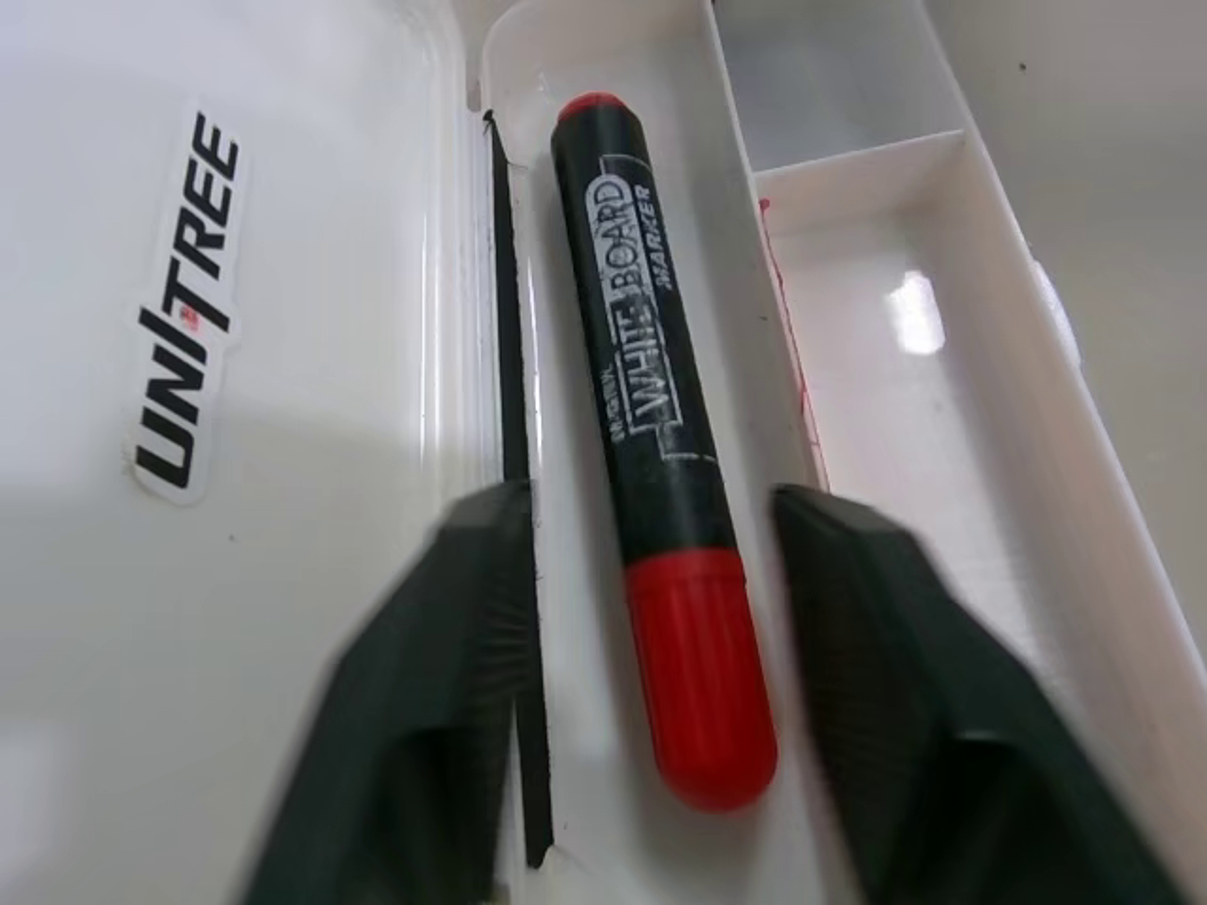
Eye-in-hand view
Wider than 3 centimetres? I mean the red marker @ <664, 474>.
No.

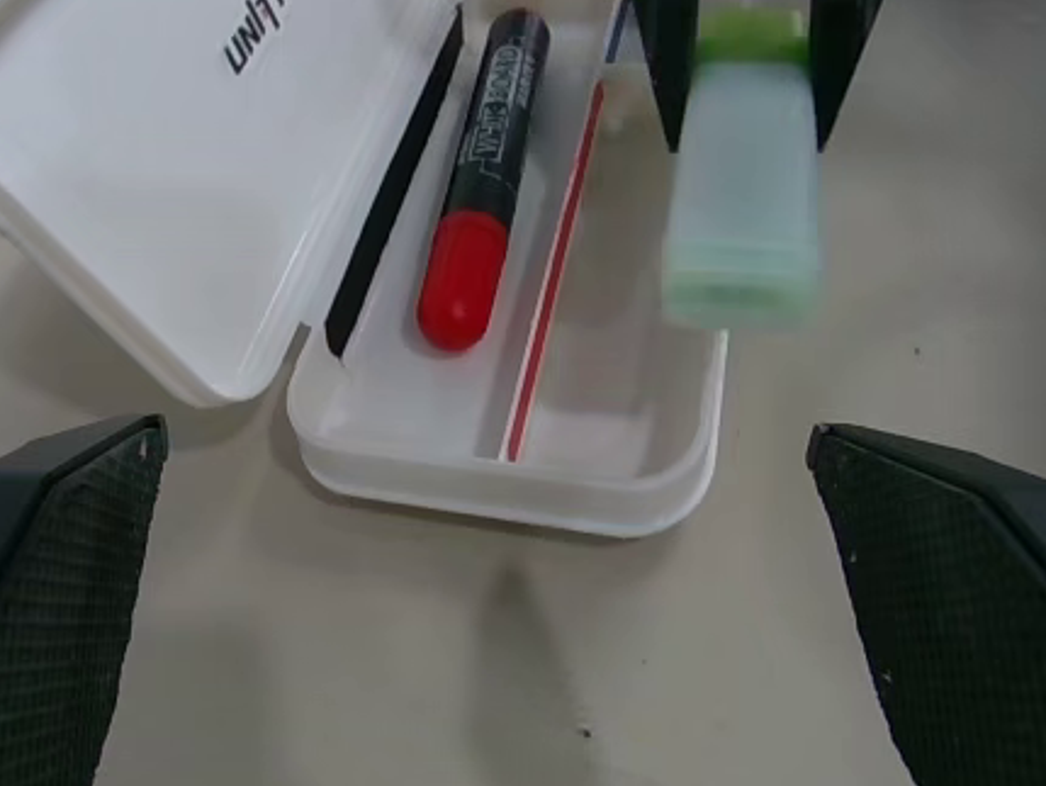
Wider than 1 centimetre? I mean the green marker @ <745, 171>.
Yes.

